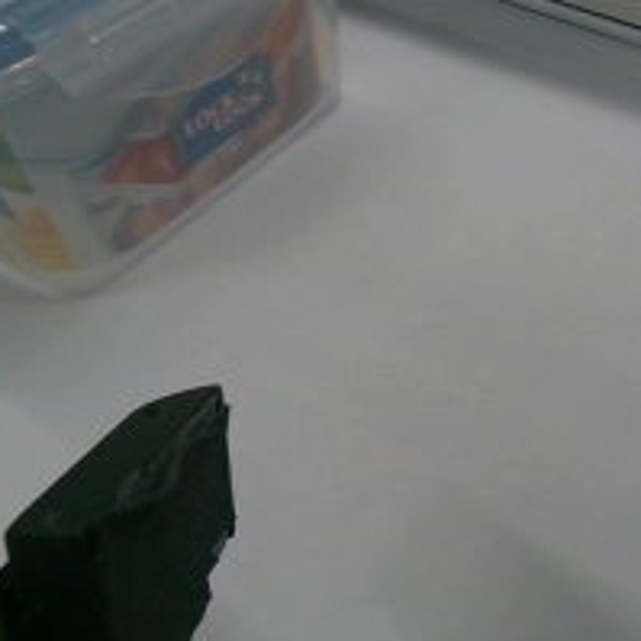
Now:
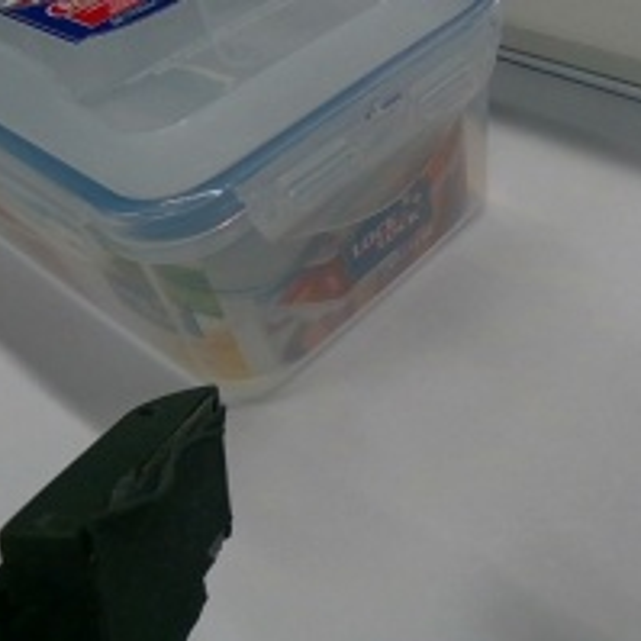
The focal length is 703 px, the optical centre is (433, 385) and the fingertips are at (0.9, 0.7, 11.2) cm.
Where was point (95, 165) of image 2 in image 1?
out of view
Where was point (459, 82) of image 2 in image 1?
out of view
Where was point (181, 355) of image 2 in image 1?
out of view
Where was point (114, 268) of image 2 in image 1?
out of view
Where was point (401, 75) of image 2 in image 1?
out of view
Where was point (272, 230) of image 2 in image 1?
[76, 85]
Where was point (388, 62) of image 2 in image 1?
out of view
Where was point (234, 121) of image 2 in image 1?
out of view
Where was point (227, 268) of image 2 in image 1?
[28, 130]
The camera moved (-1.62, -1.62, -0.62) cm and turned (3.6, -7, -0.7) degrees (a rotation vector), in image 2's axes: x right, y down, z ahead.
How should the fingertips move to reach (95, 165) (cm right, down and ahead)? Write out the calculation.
In image 1: out of view, so can't triangulate
Estimated depth ≈ 14.4 cm
Right of the camera = (x − centre x) × depth ÷ focal length = (95 − 433) × 14.4 ÷ 703 = -6.9 cm
Down from the camera = (y − centre y) × depth ÷ focal length = (165 − 385) × 14.4 ÷ 703 = -4.5 cm
Offset = (right, down, depth) − fingertips = (-6.9, -4.5, 14.4) − (0.9, 0.7, 11.2) = (-7.8, -5.2, 3.2) cm
If I closed now, would that point be between the fingertips? no
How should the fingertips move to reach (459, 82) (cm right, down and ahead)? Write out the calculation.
In image 1: out of view, so can't triangulate
Estimated depth ≈ 17.6 cm
Right of the camera = (x − centre x) × depth ÷ focal length = (459 − 433) × 17.6 ÷ 703 = 0.7 cm
Down from the camera = (y − centre y) × depth ÷ focal length = (82 − 385) × 17.6 ÷ 703 = -7.6 cm
Offset = (right, down, depth) − fingertips = (0.7, -7.6, 17.6) − (0.9, 0.7, 11.2) = (-0.2, -8.3, 6.4) cm
If I closed now, would that point be between the fingertips? no
